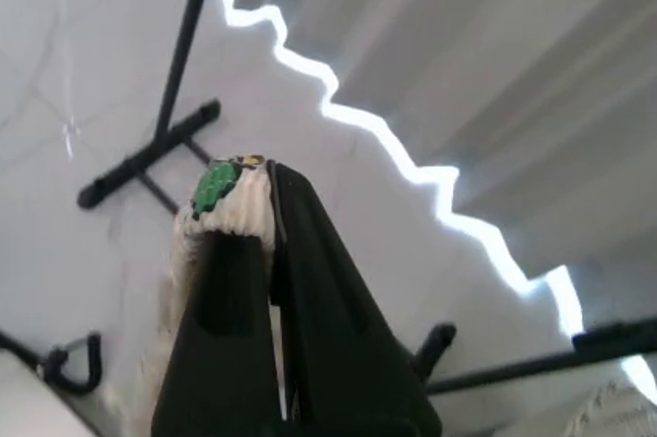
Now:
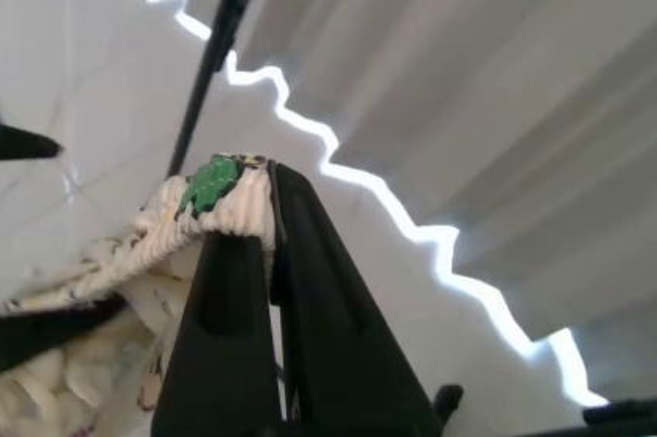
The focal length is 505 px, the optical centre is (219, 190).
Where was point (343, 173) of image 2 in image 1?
[343, 114]
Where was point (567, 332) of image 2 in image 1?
[564, 269]
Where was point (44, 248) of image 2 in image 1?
[39, 187]
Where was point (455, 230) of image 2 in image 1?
[455, 171]
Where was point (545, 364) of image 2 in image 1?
[541, 301]
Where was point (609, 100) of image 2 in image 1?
[617, 27]
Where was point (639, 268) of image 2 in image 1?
[639, 203]
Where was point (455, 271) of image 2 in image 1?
[455, 211]
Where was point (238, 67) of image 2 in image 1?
[236, 6]
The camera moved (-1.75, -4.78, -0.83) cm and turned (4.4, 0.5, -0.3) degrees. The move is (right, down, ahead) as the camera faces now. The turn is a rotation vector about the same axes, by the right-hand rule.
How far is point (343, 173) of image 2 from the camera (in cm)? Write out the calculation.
In image 1: (343, 114)
Lens distortion: small
Without the rotation = (343, 114) rotated by (-4.4, -0.5, 0.3) degrees = (338, 154)
Parallax in y = 154 - 173 = -19 px
Pixels from centre = 154 - 190 = -36 px
Depth = (focal length * move down - pixels from centre * move ahead) / parallax = (505 * (-4.78) - (-36) * (-0.83)) / (-19) = (-2413.9 - 29.88) / (-19) = -2443.78 / (-19) = 128.6 cm
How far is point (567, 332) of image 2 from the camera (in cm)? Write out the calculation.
In image 1: (564, 269)
Lens distortion: small
Without the rotation = (564, 269) rotated by (-4.4, -0.5, 0.3) degrees = (562, 311)
Parallax in y = 311 - 332 = -21 px
Pixels from centre = 311 - 190 = 121 px
Depth = (focal length * move down - pixels from centre * move ahead) / parallax = (505 * (-4.78) - 121 * (-0.83)) / (-21) = (-2413.9 - (-100.43)) / (-21) = -2313.47 / (-21) = 110.2 cm
